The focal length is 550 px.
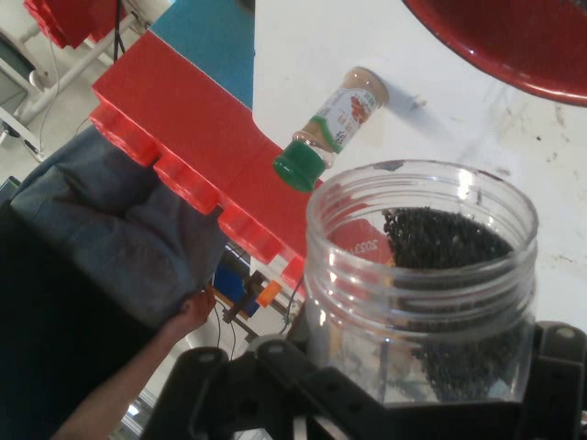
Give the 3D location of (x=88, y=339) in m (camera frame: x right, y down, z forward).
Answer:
(-0.375, 0.218, 1.005)

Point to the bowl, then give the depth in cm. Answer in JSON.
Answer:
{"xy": [524, 51], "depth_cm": 22.6}

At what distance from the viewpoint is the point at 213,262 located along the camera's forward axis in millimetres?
1166

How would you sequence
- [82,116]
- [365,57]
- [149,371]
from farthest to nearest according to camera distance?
1. [82,116]
2. [149,371]
3. [365,57]

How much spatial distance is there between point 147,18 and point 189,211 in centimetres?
172.0

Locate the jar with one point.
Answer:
[418, 294]

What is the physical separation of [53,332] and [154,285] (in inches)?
7.48

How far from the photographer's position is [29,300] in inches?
38.06

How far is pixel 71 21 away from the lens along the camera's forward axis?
223.8 cm

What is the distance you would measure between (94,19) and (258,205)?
182.3cm

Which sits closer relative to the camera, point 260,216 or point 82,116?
point 260,216

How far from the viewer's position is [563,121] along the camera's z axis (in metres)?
0.32

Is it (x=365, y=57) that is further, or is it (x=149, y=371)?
(x=149, y=371)

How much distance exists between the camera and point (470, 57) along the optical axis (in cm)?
23.4

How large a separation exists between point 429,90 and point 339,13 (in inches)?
3.20

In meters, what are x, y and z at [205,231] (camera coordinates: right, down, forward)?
(-0.186, 0.026, 1.126)

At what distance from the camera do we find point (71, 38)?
2299 millimetres

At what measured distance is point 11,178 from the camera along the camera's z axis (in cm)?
256.5

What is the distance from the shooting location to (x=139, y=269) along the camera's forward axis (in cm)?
105.7
